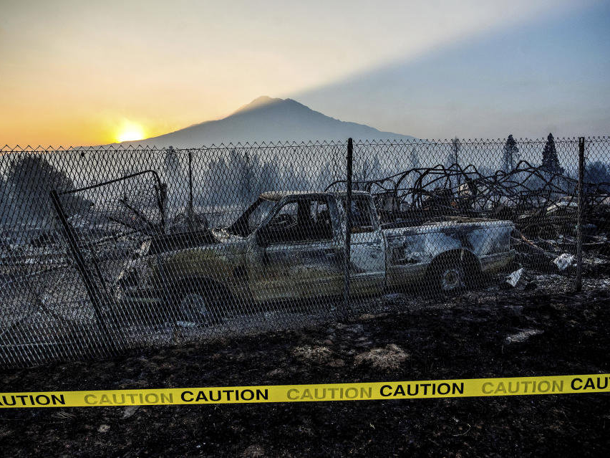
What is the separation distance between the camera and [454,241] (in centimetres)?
477

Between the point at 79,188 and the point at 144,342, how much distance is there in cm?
182

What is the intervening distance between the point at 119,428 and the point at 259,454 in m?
1.16

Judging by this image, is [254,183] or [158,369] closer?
[158,369]

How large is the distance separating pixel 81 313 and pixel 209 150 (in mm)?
2284

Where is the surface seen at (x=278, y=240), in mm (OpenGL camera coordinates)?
(-331, -141, -4116)

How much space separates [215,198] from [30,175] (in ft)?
5.95

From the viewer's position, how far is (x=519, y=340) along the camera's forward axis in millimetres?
3677

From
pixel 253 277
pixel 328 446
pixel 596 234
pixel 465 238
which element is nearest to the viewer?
pixel 328 446

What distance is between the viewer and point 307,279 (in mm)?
4176

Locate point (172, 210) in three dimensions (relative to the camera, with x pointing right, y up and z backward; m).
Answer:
(-1.63, 0.23, -4.09)

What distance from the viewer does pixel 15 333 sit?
137 inches

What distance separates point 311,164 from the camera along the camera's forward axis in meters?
4.00

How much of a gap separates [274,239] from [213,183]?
979 millimetres

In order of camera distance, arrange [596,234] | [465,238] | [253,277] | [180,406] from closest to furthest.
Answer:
[180,406], [253,277], [465,238], [596,234]

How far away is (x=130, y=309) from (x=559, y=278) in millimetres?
6846

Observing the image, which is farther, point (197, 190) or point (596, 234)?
point (596, 234)

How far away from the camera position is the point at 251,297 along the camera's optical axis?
4059 millimetres

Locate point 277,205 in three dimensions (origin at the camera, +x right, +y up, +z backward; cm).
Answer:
(-34, 30, -415)

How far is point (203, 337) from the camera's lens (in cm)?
393

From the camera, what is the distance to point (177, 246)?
4022 millimetres

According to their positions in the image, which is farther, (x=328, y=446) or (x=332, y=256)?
(x=332, y=256)

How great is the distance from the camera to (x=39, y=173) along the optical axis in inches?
133
